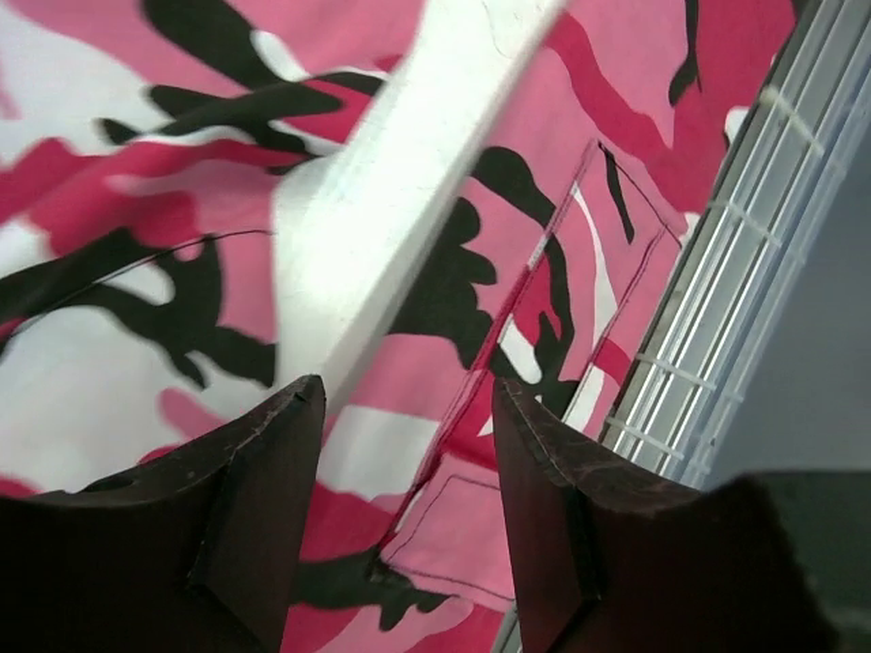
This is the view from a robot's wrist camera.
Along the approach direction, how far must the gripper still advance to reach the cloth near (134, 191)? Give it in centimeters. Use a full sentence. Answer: The cloth near (134, 191) lies ahead of the gripper tips, along the gripper axis, by 4.7 centimeters.
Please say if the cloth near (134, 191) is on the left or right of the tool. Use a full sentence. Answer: Relative to the gripper, the cloth near (134, 191) is on the left.
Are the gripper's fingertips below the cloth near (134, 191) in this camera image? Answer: Yes.
